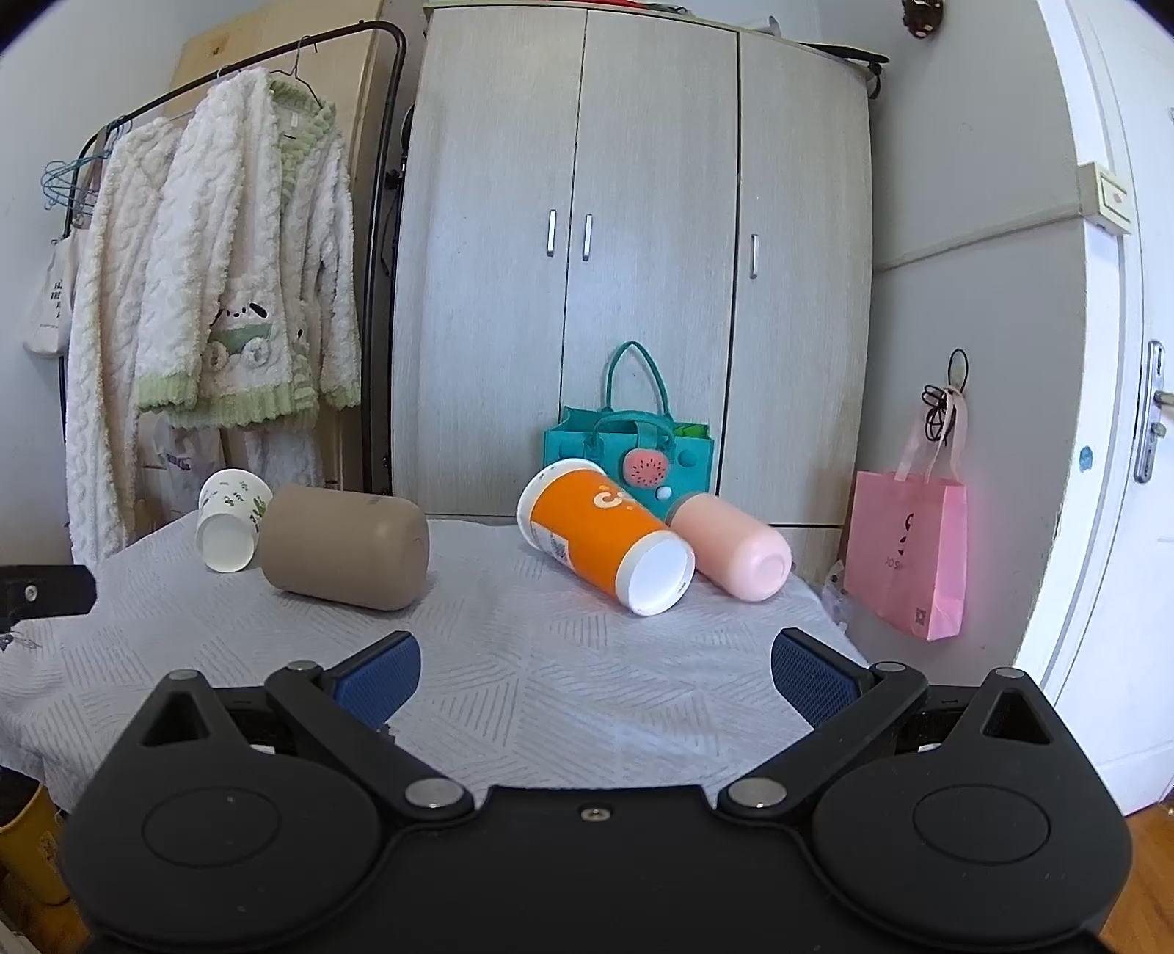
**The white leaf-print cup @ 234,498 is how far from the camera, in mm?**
368

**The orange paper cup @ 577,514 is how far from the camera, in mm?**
396

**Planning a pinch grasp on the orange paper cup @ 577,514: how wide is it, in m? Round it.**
0.07

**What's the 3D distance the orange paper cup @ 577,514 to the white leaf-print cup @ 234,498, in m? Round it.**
0.27

